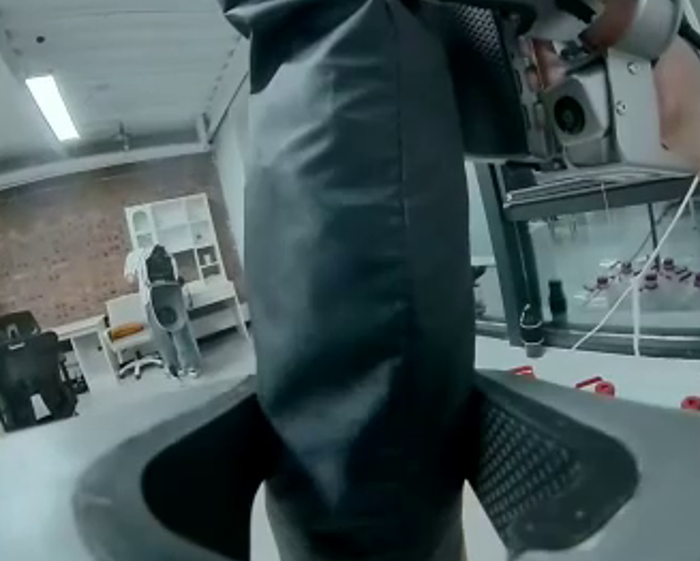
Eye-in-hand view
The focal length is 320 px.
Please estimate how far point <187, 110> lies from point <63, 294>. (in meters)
2.78 m
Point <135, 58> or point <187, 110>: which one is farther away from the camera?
Point <187, 110>
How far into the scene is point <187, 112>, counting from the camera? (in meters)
3.44 m
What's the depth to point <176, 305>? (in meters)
3.13 m
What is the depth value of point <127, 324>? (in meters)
3.65 m
